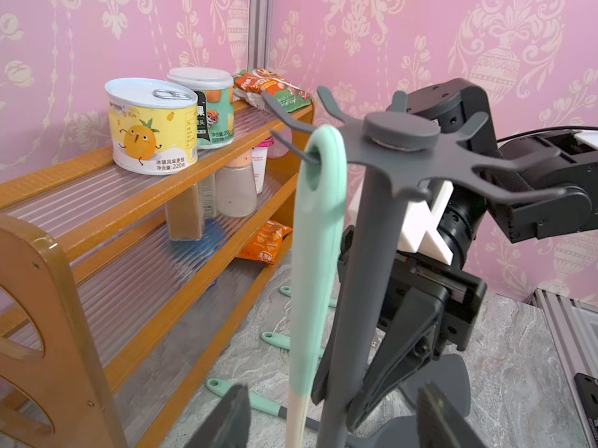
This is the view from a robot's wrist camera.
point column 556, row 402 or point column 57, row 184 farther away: point column 556, row 402
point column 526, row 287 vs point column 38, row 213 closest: point column 38, row 213
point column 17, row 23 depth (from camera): 33 cm
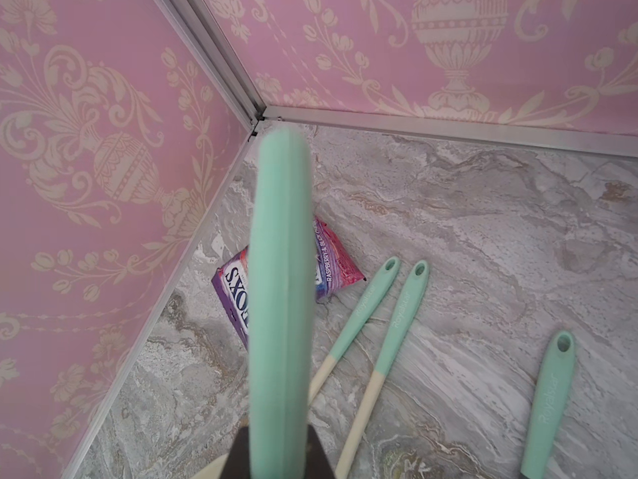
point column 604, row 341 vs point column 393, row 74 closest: point column 604, row 341
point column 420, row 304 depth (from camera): 34 cm
